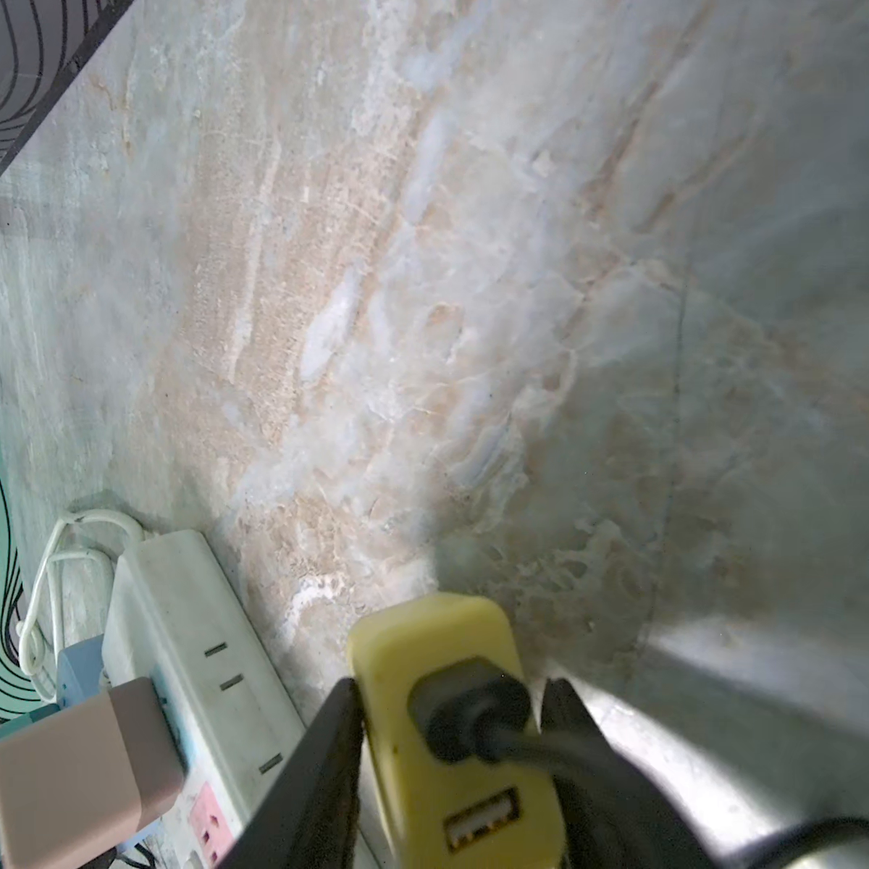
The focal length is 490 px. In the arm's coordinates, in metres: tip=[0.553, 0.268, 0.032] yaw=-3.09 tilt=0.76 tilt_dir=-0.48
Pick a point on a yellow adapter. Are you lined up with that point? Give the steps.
Yellow adapter: pixel (442, 758)
Going straight down, the gripper lands at: (444, 707)
Offset right in the image ≈ 0.013 m
Offset up in the image ≈ 0.006 m (as if seen from straight overhead; perspective puts the point's pixel below the landing spot)
Image right, in the arm's axes = (cos(yaw), sin(yaw)) = (cos(-3.09), sin(-3.09)) = (-0.999, -0.052)
Image up, in the arm's axes = (-sin(yaw), cos(yaw)) = (0.052, -0.999)
Move = offset right × image right + offset up × image up = 0.013 × (-0.999, -0.052) + 0.006 × (0.052, -0.999) = (-0.013, -0.007) m
New position = tip + move = (0.553, 0.268) + (-0.013, -0.007) = (0.540, 0.261) m
Distance to move = √((-0.013)² + (-0.007)²) = 0.015 m
Lined up (within 0.02 m)? 0.015 < 0.02, so yes
